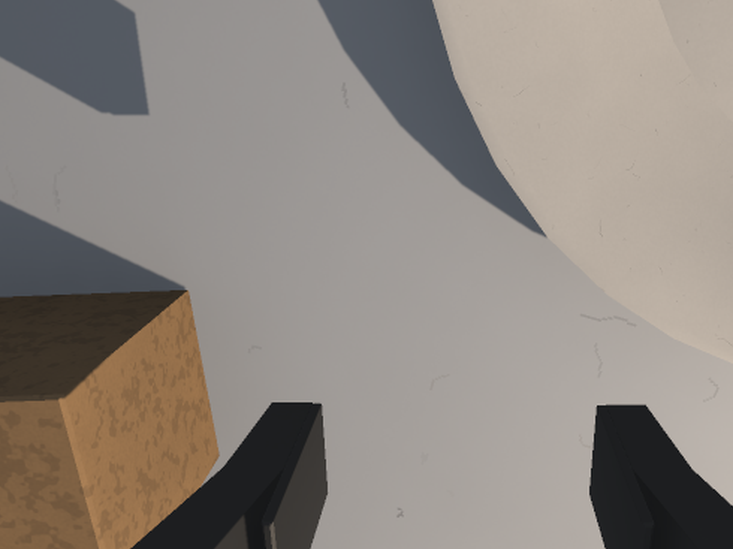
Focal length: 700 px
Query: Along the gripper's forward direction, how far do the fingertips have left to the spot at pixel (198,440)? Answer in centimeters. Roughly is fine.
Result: Approx. 5 centimeters.
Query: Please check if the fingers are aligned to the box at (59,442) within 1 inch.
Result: no
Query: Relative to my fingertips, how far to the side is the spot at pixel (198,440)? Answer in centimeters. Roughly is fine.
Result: It comes to 7 centimeters left.
